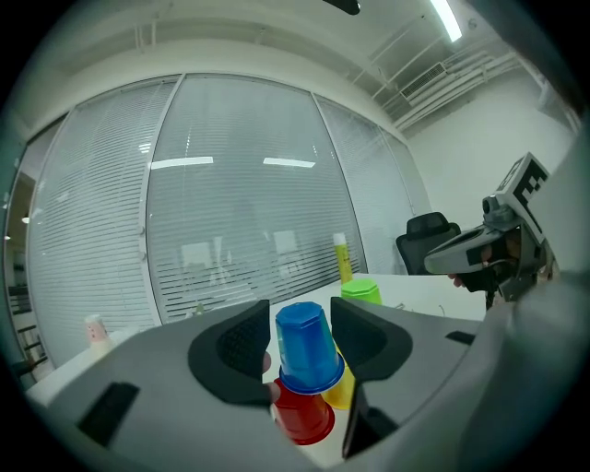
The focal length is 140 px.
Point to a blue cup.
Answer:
(306,350)

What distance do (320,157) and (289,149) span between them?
0.21 m

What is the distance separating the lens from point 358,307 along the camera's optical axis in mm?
70

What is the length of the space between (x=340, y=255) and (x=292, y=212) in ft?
1.00

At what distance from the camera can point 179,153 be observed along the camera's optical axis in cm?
47.1

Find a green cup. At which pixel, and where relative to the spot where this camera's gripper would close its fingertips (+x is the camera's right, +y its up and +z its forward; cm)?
(362, 291), offset (7.0, -1.5, 3.8)

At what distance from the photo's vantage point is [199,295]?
0.44 meters

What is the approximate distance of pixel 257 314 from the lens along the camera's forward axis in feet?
0.24

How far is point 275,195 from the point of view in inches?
25.44

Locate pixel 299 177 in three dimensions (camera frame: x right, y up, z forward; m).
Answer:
(0.016, 0.303, 0.725)

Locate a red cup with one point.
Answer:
(304, 417)

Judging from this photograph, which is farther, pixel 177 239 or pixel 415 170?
pixel 415 170

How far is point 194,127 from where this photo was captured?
0.51 metres

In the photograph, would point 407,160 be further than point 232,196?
Yes

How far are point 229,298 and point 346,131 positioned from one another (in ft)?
4.89

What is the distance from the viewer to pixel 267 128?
27.36 inches

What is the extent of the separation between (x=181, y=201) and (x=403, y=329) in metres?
0.68

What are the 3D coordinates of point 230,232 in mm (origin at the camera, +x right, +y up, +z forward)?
(-268, 2, 533)

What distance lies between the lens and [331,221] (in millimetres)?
766

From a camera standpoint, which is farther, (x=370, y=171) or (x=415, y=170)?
(x=415, y=170)
